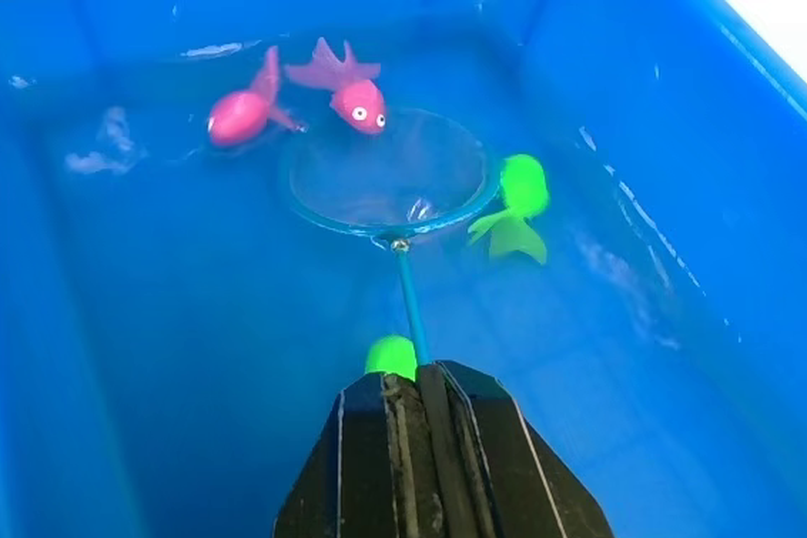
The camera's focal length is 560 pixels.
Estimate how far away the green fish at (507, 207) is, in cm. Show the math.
Actual span ≈ 3.2 cm
Edges: (507, 253), (509, 158)
Apparent span = √((509 - 507)² + (253 - 158)²) = 95 px
Depth = focal length · actual span / apparent span = 560 · 3.2 / 95 = 18.9 cm
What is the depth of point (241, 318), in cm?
16.1
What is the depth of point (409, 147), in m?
0.188
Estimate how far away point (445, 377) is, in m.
0.082
